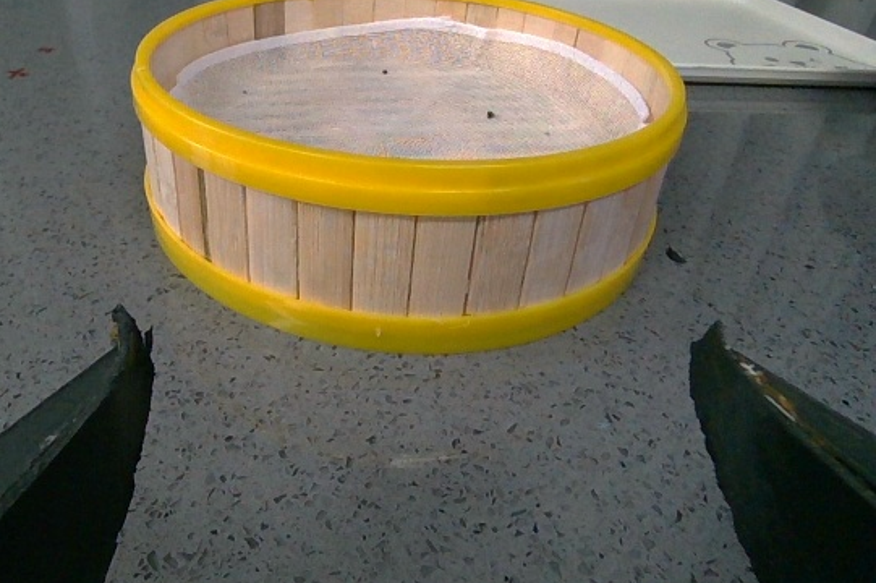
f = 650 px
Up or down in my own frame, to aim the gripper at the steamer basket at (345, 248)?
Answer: down
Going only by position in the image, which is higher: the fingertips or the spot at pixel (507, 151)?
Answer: the spot at pixel (507, 151)
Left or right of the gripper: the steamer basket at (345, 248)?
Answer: left
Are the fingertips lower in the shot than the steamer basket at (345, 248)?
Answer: yes
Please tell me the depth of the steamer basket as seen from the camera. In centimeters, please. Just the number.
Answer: 19.2
